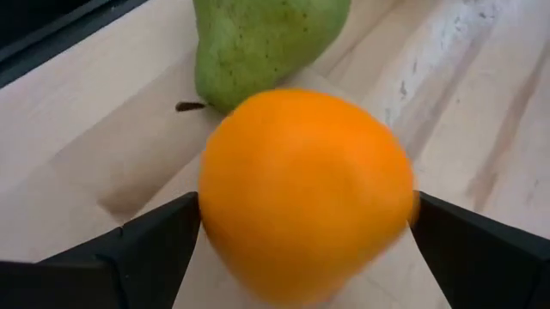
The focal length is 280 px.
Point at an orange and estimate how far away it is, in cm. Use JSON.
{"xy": [305, 193], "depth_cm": 7.7}
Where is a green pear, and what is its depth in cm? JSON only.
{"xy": [266, 43], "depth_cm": 11.9}
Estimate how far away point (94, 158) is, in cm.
12.9
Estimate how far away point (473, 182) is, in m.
0.16
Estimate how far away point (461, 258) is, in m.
0.08
